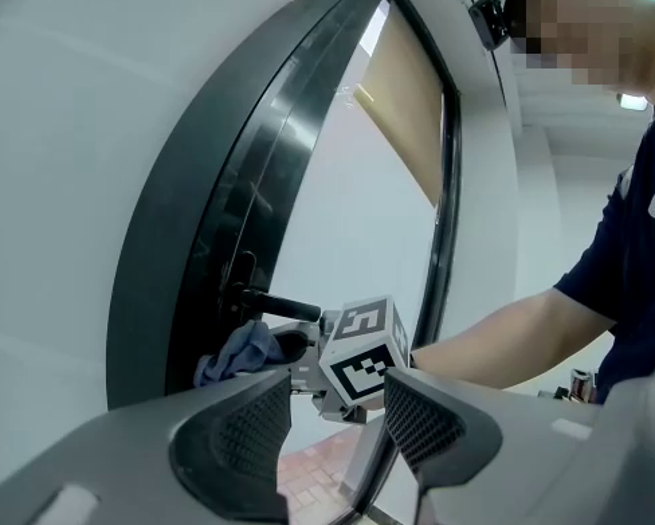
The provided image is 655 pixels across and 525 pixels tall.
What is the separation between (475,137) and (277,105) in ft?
3.804

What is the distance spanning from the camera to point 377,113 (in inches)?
17.64

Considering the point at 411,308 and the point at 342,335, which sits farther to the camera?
the point at 411,308

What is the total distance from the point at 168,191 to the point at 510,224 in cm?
107.2

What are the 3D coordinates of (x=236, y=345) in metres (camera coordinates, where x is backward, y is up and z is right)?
(-0.191, -0.086, -0.095)

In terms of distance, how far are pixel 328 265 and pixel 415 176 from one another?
1.509 ft

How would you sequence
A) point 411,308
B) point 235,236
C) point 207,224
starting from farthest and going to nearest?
point 411,308, point 235,236, point 207,224

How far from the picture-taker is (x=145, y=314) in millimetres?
146

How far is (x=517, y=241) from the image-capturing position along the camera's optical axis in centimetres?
65.5

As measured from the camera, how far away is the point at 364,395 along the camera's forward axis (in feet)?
0.542

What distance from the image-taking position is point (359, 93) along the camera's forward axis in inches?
15.79

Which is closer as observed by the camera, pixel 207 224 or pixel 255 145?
pixel 207 224

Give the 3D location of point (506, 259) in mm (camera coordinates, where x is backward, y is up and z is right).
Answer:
(-669, 23, 735)

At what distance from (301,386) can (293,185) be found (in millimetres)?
277

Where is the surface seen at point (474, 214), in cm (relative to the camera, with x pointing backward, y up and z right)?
(-79.7, 23.1, 66.8)

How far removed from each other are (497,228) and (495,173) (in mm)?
293

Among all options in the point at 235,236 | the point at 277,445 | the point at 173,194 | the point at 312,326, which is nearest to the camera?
the point at 277,445

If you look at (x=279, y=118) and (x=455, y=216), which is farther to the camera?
(x=455, y=216)

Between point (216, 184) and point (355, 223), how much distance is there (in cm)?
29.5

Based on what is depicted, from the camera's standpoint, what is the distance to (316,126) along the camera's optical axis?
0.327m

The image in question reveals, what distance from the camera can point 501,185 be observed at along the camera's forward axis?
740 millimetres

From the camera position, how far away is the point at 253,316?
0.269 metres

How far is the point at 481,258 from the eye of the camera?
0.739m
